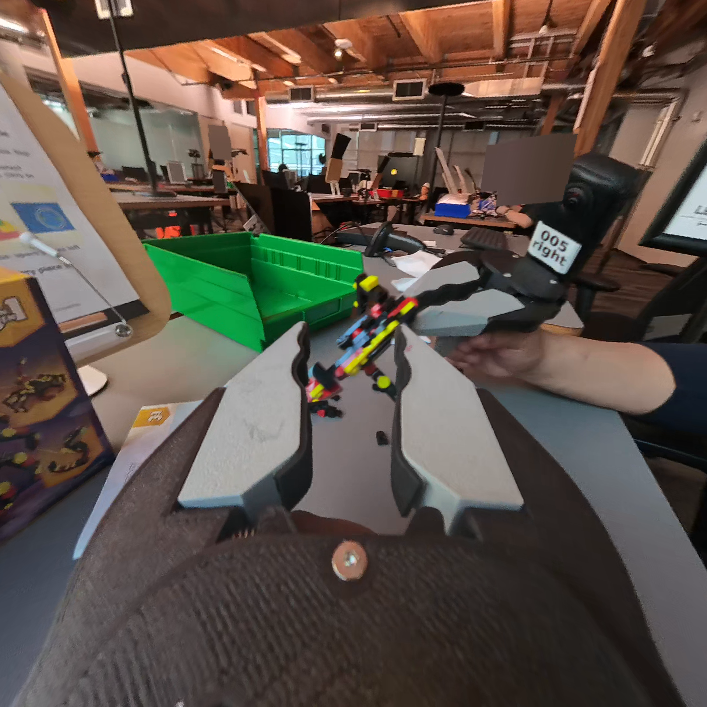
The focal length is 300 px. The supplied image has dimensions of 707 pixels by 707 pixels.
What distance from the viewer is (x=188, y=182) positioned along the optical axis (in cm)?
478.7

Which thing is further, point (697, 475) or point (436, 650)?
point (697, 475)

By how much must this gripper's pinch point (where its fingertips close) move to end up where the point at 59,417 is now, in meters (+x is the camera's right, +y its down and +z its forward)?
(-0.179, 0.054, 0.029)

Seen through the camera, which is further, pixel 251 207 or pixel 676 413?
pixel 251 207

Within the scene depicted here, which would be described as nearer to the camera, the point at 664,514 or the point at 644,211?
the point at 664,514

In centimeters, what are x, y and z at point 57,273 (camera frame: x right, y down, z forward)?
(-24.0, -6.5, 24.1)

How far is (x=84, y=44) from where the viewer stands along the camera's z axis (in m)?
4.257

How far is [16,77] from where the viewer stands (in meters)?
4.508

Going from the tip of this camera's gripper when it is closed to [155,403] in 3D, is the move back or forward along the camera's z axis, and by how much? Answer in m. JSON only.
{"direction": "forward", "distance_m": 0.131}

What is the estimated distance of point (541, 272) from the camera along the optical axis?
9.94 inches

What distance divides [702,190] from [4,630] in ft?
2.821

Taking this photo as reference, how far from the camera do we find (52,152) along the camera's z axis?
25.8 cm

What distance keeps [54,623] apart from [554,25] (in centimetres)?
744.5

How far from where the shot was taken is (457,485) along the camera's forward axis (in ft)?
0.215

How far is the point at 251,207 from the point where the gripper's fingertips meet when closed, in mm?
749

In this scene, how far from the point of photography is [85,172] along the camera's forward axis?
27.7 cm

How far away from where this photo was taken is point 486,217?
8.340 ft

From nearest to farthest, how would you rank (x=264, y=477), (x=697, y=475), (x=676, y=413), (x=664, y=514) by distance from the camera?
(x=264, y=477)
(x=664, y=514)
(x=676, y=413)
(x=697, y=475)

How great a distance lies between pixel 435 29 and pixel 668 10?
9.934 ft

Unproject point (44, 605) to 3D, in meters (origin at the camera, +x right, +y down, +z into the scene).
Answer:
(-0.153, 0.125, 0.147)

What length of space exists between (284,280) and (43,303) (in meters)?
0.432

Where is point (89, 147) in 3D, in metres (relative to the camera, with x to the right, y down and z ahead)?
(-4.385, -3.424, 4.930)

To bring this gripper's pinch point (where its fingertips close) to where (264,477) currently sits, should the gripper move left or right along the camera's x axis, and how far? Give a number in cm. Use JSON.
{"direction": "left", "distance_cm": 2.0}

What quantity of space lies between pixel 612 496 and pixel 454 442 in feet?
0.767

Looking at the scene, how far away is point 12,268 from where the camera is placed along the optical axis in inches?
8.60

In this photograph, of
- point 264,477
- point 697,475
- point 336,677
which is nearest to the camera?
point 336,677

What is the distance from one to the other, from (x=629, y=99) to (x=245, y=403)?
7.761 m
